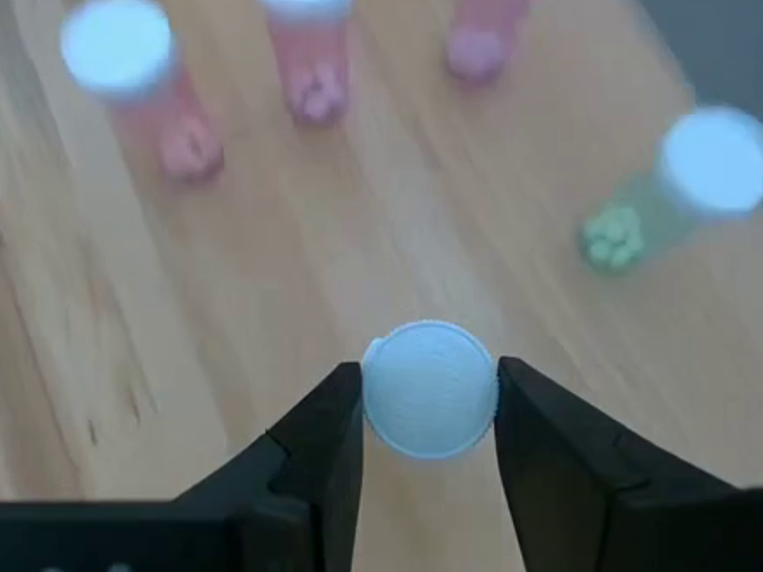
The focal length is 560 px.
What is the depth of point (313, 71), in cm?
17.1
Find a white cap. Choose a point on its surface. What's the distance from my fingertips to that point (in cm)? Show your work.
Where the fingertips would meet: pixel (424, 385), depth: about 10.9 cm
White cap: pixel (429, 371), depth: about 10.6 cm
Forward = object depth - fingertip depth = 10.6 - 10.9 = -0.3 cm
Right of the fingertips: about 0.1 cm
Down from the fingertips: about -0.3 cm
Straight-line distance = sqrt(forward^2 + right^2 + down^2) = sqrt((-0.3)^2 + 0.1^2 + (-0.3)^2) = 0.4 cm
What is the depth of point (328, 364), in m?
0.18
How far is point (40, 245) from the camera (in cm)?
33.9
